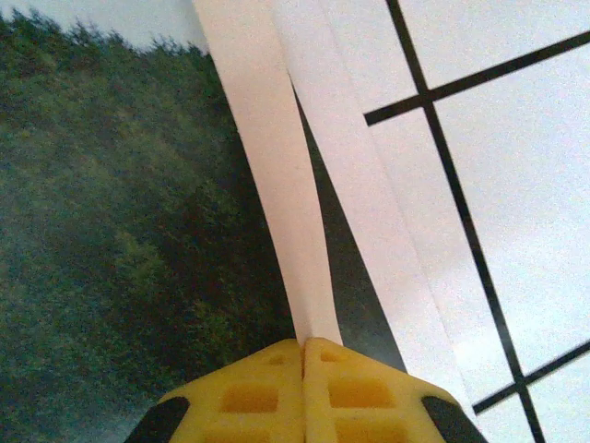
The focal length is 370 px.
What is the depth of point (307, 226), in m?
0.092
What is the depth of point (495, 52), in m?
0.114
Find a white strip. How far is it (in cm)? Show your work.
Location: (241, 32)
Opposite edges: (254, 176), (308, 159)
Apparent span = √((308 − 254)² + (176 − 159)²) = 57 px
Actual span ≈ 1.4 cm
Distance from the camera = focal length × actual span / apparent span = 370 × 1.4 / 57 = 9.1 cm
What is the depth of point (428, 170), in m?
0.111
